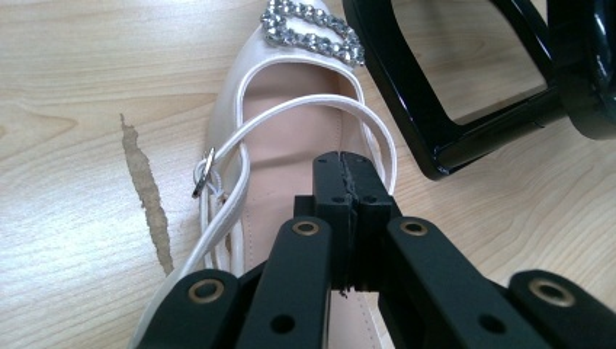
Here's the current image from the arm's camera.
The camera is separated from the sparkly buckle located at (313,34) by fourteen centimetres.
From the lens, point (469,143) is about nineteen centimetres away.
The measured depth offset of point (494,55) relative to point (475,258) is ten centimetres.
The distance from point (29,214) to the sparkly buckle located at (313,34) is fourteen centimetres.
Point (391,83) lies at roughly twenty-three centimetres from the camera.
